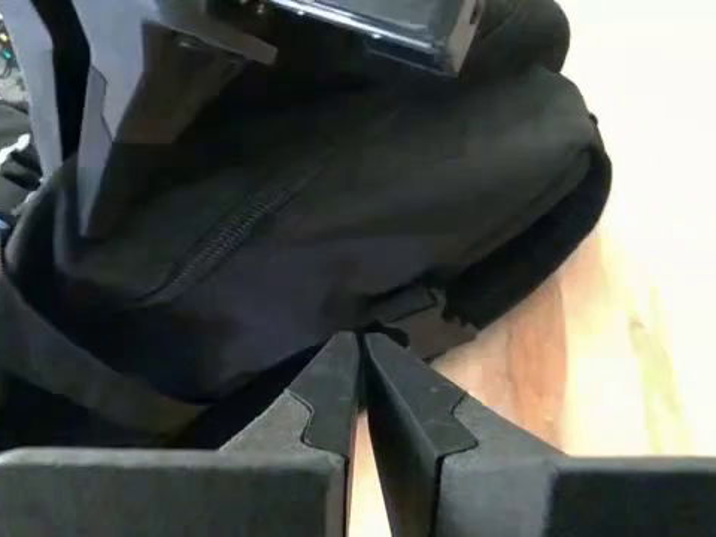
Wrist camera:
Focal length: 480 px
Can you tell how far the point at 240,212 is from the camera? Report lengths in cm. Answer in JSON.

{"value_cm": 15.1}

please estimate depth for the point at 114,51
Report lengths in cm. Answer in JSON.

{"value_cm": 11.1}

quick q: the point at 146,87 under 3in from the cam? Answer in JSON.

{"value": false}

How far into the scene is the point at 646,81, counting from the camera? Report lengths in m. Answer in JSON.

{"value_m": 0.337}

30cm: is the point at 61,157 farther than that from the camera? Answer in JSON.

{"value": false}

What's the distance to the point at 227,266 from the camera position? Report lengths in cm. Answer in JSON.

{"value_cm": 15.6}

